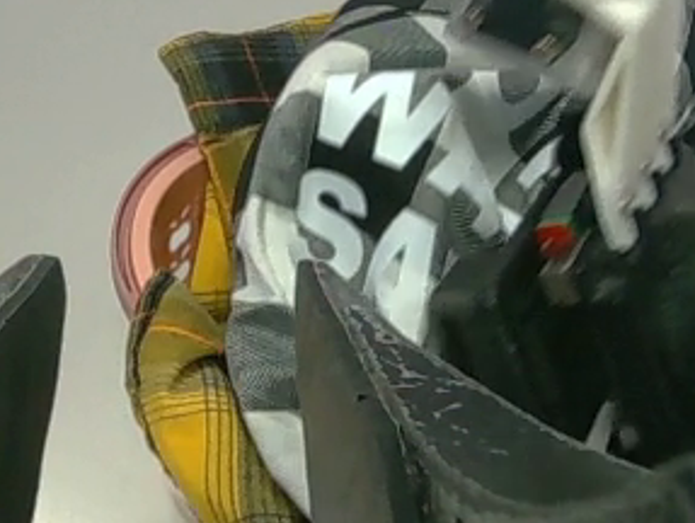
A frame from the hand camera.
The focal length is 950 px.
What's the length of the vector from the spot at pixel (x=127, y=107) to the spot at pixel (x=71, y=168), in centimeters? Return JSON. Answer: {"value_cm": 6.8}
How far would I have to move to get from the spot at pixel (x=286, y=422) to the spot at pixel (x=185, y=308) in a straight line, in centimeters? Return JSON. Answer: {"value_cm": 5.8}
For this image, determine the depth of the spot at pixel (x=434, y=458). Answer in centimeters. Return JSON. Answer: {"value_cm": 7.7}
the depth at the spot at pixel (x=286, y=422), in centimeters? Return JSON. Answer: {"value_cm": 26.4}
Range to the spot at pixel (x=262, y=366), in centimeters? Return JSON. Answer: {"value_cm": 27.3}
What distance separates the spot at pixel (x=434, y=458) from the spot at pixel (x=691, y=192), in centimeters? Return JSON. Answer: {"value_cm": 20.8}
